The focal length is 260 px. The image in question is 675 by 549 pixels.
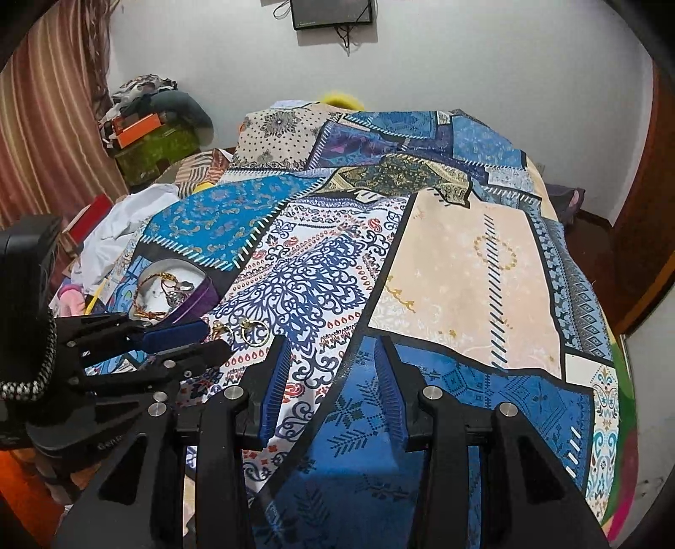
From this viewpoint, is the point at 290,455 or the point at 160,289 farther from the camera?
the point at 160,289

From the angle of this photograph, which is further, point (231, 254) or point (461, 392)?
point (231, 254)

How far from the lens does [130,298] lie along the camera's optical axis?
0.258 metres

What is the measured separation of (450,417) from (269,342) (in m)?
0.131

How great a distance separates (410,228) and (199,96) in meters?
1.789

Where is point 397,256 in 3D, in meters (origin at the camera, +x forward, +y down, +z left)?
(0.217, -0.020, -0.058)

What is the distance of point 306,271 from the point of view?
205 mm

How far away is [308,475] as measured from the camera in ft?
0.317

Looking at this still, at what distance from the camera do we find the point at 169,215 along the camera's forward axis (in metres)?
0.346

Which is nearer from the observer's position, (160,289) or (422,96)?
(160,289)

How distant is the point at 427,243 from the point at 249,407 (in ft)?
0.691

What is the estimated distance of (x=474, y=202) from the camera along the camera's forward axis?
30.5 centimetres

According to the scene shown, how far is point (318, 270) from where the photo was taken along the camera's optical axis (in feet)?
0.671

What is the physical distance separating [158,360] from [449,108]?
1.525 metres

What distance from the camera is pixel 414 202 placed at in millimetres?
263

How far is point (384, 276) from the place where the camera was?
20.4 cm

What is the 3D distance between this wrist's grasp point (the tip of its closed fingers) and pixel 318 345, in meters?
0.036

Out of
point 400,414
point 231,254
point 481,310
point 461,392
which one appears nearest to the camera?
point 400,414

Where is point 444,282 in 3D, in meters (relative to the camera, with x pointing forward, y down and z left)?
(0.200, 0.003, -0.096)

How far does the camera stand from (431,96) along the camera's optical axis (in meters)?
1.036

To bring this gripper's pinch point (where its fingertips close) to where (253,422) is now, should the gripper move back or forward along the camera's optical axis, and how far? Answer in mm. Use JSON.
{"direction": "back", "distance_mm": 66}

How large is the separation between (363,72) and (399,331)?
141.0 centimetres

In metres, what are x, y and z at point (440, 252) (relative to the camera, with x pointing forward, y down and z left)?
(0.228, -0.025, -0.104)

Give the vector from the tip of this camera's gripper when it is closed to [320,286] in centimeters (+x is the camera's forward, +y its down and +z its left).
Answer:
(6.5, -3.2, 0.7)

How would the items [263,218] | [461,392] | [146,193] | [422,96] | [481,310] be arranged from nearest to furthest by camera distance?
[461,392] < [481,310] < [263,218] < [146,193] < [422,96]

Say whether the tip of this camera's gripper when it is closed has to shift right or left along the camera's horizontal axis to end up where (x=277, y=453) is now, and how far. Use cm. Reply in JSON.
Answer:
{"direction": "left", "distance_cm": 2.7}

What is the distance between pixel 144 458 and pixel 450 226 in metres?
0.302
